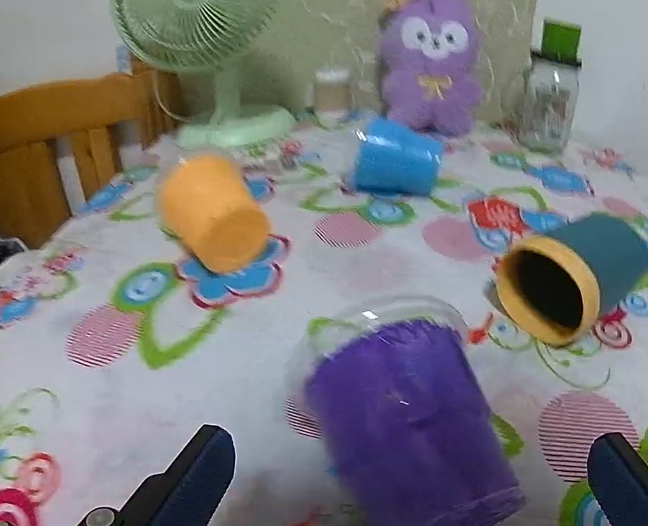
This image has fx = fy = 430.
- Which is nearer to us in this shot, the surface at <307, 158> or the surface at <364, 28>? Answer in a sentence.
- Checking the surface at <307, 158> against the surface at <364, 28>, the one with less depth is the surface at <307, 158>.
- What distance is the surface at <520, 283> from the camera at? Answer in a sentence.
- The camera sees the surface at <520, 283> at a depth of 24.3 centimeters.
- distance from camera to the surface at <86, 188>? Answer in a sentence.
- The distance between the lens and the surface at <86, 188> is 73.3 centimeters.
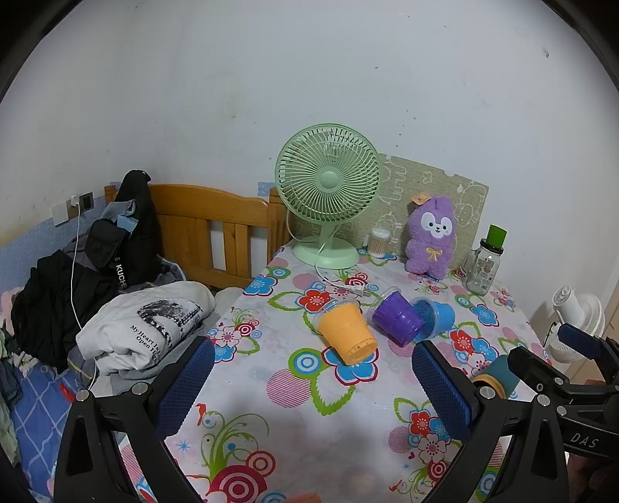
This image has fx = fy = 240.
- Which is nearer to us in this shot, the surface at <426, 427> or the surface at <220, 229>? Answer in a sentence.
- Checking the surface at <426, 427> against the surface at <220, 229>, the one with less depth is the surface at <426, 427>.
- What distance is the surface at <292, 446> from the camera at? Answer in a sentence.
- The camera sees the surface at <292, 446> at a depth of 20.4 centimeters.
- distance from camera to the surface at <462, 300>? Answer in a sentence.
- The distance between the lens and the surface at <462, 300> is 49.7 centimeters.
